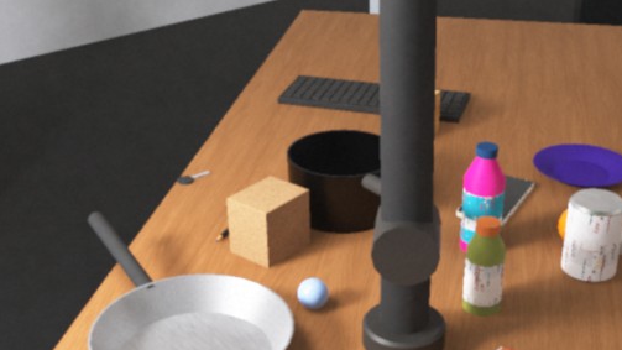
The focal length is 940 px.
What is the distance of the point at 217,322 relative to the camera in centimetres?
119.1

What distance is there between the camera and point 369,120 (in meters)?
1.776

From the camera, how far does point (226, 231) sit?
1391 millimetres

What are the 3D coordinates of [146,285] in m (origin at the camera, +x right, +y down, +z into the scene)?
(-0.208, 0.139, 1.197)

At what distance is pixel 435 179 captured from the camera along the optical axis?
5.079 ft

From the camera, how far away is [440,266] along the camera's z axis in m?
1.306

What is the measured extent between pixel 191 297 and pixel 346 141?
0.420m

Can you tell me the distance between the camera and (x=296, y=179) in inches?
54.95

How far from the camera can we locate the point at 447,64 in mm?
2044

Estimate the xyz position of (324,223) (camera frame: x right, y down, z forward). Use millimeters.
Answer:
(20, 71, 1393)

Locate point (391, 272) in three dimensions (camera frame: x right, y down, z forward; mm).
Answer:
(91, 110, 1055)

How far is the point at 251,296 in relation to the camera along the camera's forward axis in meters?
1.195

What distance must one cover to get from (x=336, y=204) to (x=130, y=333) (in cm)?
36.5

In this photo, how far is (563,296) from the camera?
123.2cm

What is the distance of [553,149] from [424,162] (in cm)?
66.4
